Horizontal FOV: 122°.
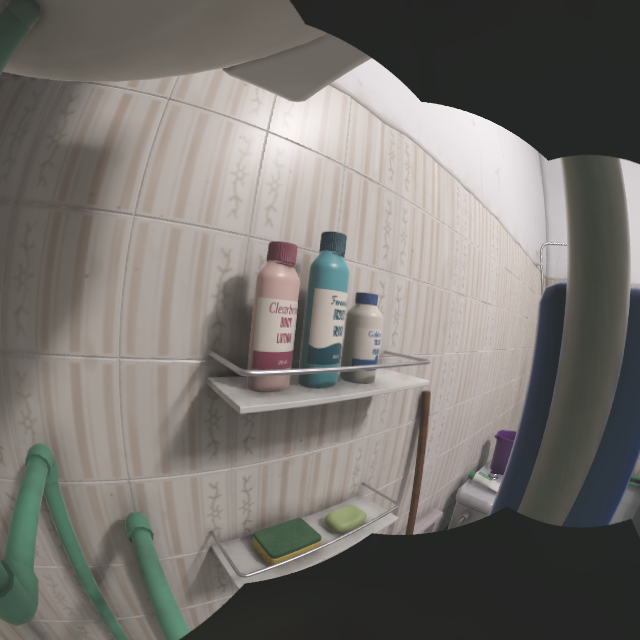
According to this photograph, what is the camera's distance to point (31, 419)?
0.703ft

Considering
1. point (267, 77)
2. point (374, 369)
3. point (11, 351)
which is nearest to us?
point (267, 77)

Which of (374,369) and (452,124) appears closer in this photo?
(374,369)

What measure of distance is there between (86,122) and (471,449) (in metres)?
1.375

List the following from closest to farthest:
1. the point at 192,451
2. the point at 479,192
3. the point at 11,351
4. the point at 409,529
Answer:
the point at 11,351 → the point at 192,451 → the point at 409,529 → the point at 479,192

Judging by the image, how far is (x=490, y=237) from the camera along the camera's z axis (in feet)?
2.933

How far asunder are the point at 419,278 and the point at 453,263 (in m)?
0.174

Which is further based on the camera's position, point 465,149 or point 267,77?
point 465,149

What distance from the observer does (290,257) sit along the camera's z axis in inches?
12.98

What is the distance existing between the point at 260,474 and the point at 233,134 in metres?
0.494

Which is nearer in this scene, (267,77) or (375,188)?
(267,77)

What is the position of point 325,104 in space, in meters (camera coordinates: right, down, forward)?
(0.009, -0.368, 0.422)

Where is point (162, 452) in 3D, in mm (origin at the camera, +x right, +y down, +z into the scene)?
(-201, 169, 322)

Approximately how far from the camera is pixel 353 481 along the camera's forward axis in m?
0.558

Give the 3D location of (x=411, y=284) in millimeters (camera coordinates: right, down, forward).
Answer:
(191, -74, 604)

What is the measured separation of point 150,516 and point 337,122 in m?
0.682

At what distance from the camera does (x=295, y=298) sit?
0.343m

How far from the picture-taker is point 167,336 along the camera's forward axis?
32.1cm

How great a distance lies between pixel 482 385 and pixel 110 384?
1082 mm

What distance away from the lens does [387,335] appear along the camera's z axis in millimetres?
568

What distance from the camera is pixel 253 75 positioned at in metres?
0.151

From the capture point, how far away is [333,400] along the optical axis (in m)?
0.344

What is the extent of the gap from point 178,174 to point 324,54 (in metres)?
0.245
